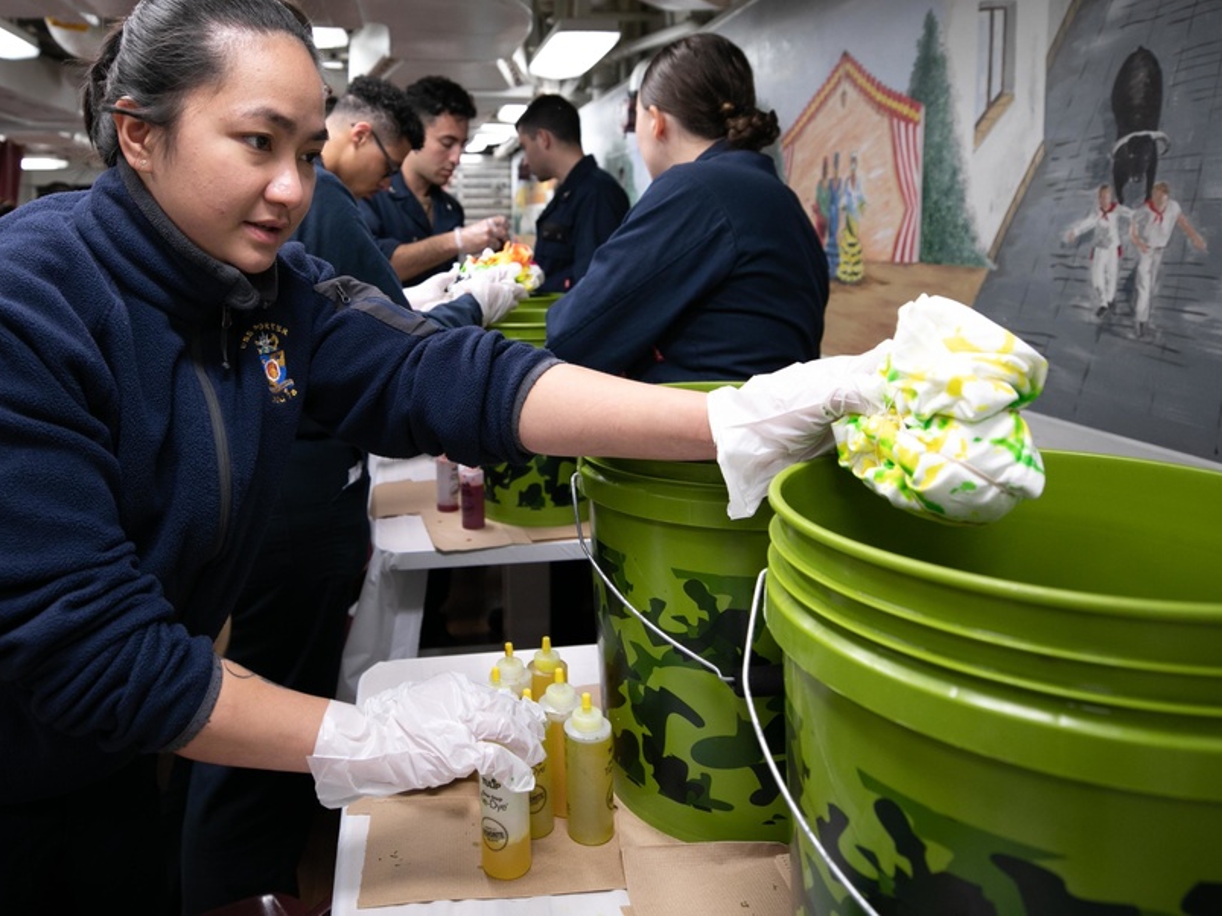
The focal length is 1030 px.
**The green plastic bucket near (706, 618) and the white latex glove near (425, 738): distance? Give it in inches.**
9.9

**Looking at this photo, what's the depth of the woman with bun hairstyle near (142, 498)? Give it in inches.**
32.1

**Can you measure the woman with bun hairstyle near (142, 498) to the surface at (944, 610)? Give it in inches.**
22.9

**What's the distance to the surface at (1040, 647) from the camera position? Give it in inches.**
20.1

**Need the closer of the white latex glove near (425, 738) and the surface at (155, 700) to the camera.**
surface at (155, 700)

